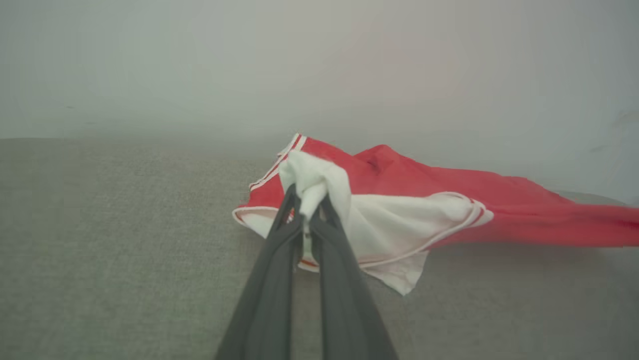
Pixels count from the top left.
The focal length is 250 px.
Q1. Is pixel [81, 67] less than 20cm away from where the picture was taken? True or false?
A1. False.

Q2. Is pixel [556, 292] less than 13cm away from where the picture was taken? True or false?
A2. False.

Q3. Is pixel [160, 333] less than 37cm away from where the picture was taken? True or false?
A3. True.

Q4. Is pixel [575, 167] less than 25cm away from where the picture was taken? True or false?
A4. False.

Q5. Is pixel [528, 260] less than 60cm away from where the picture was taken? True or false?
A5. True.

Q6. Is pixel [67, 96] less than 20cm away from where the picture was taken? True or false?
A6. False.

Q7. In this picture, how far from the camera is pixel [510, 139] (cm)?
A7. About 49.6cm.

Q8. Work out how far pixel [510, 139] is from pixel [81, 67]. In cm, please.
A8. About 80.2cm.

